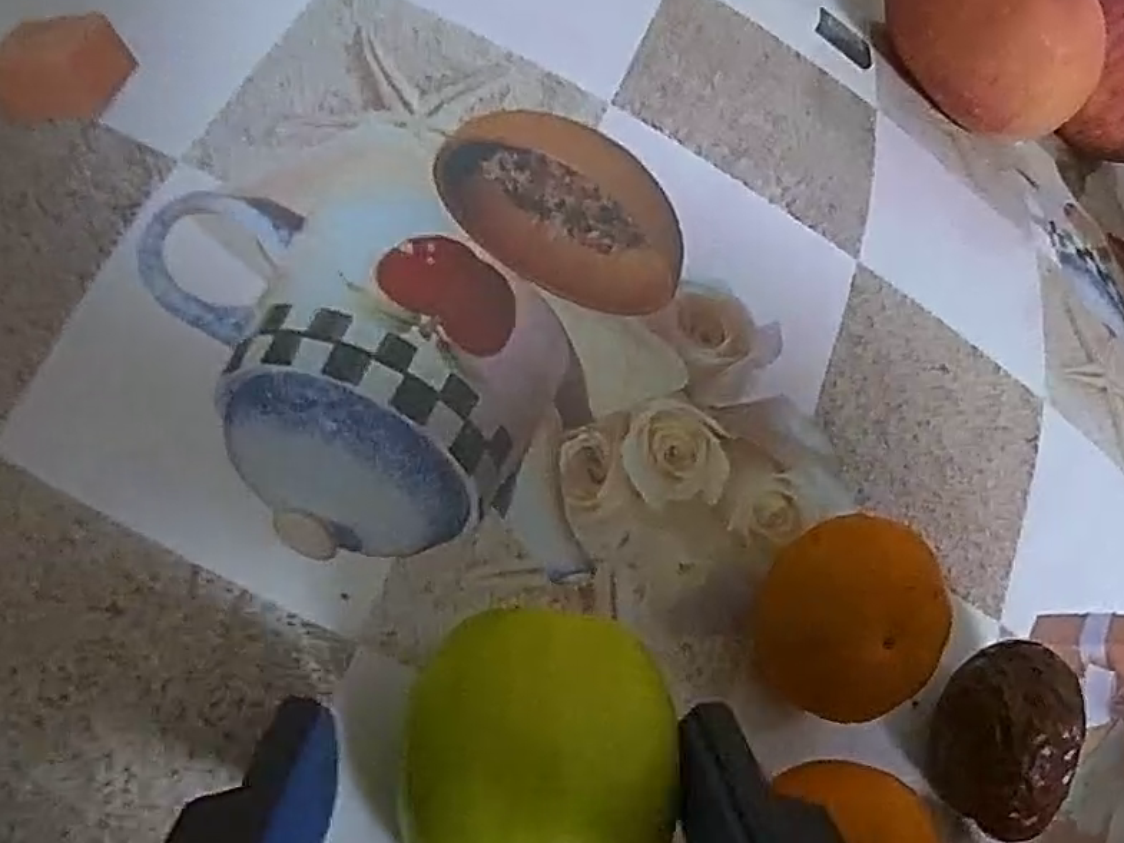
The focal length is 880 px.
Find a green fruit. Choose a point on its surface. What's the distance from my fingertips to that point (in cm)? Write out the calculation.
Where the fingertips would meet: at (494, 716), depth ≈ 13.1 cm
Green fruit: at (540, 749), depth ≈ 10.2 cm
Ahead = object depth - fingertip depth = 10.2 - 13.1 = -2.9 cm
Right of the fingertips ≈ 0.6 cm
Down from the fingertips ≈ -0.3 cm
Total distance = sqrt(ahead^2 + right^2 + down^2) = sqrt((-2.9)^2 + 0.6^2 + (-0.3)^2) = 3.0 cm
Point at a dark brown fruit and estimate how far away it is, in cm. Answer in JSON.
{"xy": [1010, 717], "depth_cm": 14.3}
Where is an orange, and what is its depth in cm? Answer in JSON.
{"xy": [851, 620], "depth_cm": 13.5}
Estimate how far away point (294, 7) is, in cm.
15.9
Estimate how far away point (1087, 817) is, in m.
0.177
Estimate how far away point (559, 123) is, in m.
0.171
